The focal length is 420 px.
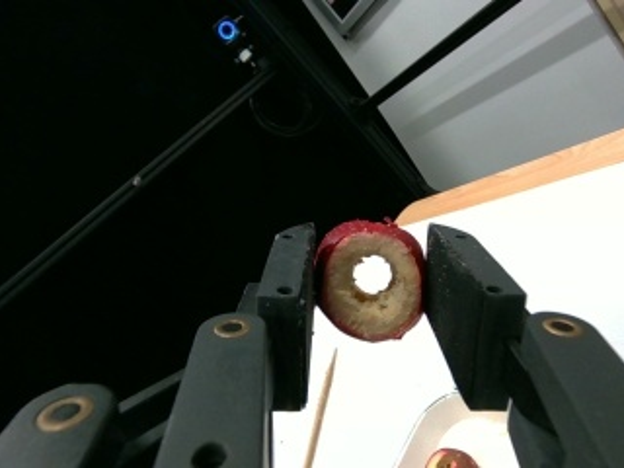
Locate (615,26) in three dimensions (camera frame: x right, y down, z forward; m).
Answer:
(0.973, -0.667, 1.299)

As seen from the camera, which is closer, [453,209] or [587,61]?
[453,209]

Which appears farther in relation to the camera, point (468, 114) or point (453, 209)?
point (468, 114)

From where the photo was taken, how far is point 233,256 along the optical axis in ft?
5.002

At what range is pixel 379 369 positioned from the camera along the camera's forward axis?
387mm

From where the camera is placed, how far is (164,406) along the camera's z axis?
6.7 centimetres

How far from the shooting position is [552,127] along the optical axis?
63.85 inches

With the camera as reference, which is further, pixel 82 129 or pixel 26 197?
pixel 82 129

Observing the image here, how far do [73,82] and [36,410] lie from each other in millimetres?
1519

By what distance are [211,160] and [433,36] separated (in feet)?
3.250

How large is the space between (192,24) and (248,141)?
1.502 feet

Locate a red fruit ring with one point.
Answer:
(371, 281)

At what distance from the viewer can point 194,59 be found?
5.029ft

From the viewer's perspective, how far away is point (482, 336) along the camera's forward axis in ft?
0.238

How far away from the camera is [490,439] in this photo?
239mm

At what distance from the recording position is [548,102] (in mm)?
1575

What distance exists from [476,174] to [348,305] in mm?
2058

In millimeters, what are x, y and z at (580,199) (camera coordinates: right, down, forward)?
(229, -29, 349)
